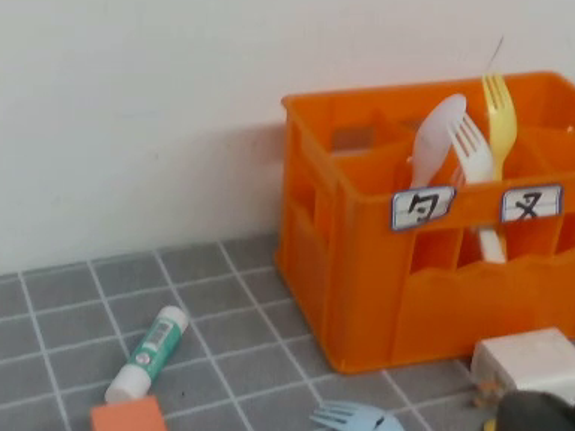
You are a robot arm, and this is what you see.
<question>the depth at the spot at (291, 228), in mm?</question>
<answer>624 millimeters</answer>
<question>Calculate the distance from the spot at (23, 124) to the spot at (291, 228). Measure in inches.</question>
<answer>7.7 inches</answer>
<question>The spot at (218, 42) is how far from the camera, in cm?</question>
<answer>61.6 centimeters</answer>
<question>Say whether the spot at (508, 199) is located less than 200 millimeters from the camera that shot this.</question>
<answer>nope</answer>
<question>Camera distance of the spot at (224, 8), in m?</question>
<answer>0.604 meters</answer>
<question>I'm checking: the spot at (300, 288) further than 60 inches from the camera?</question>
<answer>nope</answer>
